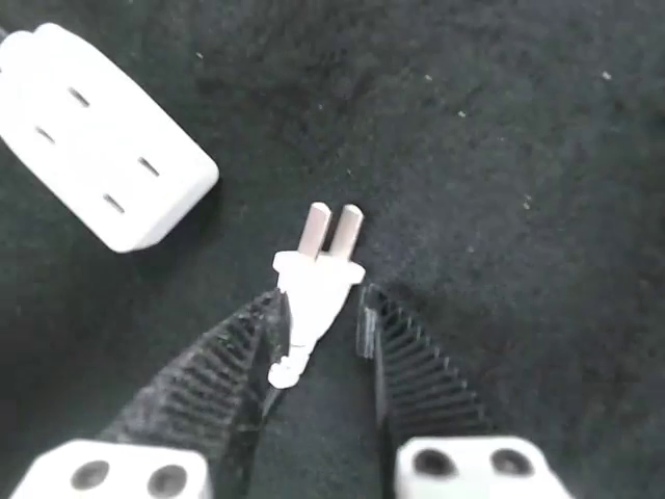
Which is more close to camera, the spot at (x=635, y=107) or the spot at (x=187, y=458)? spot at (x=187, y=458)
Which is more close to camera, the spot at (x=604, y=362) or the spot at (x=49, y=71)? spot at (x=49, y=71)
Can you tell how far the spot at (x=42, y=360) is from the camera? Measure in m. Number only. 0.138
Estimate depth: the spot at (x=369, y=37). Measure in m. Number only. 0.120
I'd like to know the distance between the spot at (x=187, y=458) and the spot at (x=604, y=362). Measure in m. Number only. 0.118
How far away does the spot at (x=256, y=103) sit from the point where this was shot? Measure in m. Number only. 0.123
Estimate the real-world distance between the spot at (x=369, y=37) and the spot at (x=256, y=103). Measure in m. Number only. 0.033
